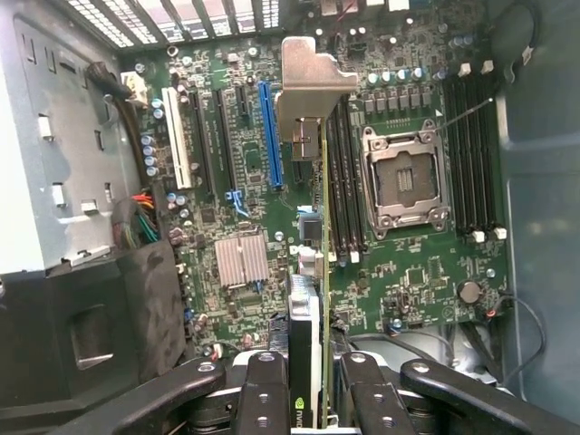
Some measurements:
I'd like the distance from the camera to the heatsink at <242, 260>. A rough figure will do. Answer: 0.33 metres.
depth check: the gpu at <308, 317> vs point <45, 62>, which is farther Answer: Point <45, 62>.
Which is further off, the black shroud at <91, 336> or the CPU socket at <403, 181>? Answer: The CPU socket.
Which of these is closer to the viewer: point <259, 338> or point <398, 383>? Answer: Point <398, 383>.
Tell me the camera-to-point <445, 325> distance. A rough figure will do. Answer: 0.35 metres.
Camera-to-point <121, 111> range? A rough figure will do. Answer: 0.30 metres.
